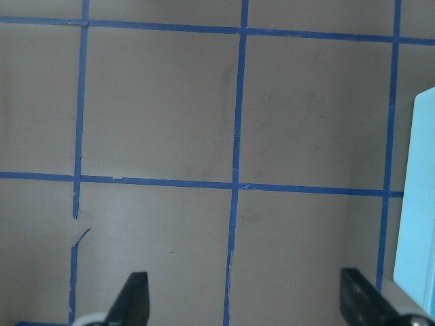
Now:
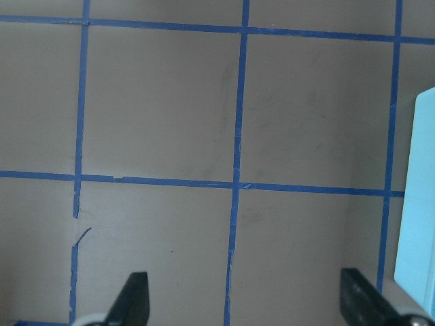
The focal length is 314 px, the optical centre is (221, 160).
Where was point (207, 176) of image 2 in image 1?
[206, 176]
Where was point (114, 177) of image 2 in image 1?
[113, 178]
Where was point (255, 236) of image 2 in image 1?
[255, 237]
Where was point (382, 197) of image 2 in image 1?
[381, 198]
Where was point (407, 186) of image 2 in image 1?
[406, 186]
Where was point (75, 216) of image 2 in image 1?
[75, 217]
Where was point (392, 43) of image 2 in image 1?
[391, 44]
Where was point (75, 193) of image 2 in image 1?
[74, 193]
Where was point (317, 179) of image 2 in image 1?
[316, 180]
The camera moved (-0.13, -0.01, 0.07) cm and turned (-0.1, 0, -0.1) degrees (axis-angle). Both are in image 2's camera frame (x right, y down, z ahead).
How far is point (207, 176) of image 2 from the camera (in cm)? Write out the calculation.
Match in image 1: (206, 176)
Lens distortion: small
With the camera's turn undone = (206, 176) rotated by (0.1, 0, 0.1) degrees = (206, 175)
Shift in x = 206 - 207 = -1 px, too small to triangulate
Estimated depth ≈ 49.1 cm
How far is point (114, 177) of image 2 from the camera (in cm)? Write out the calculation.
Match in image 1: (113, 178)
Lens distortion: small
With the camera's turn undone = (113, 178) rotated by (0.1, 0, 0.1) degrees = (113, 177)
Shift in x = 113 - 114 = -1 px, too small to triangulate
Estimated depth ≈ 49.0 cm
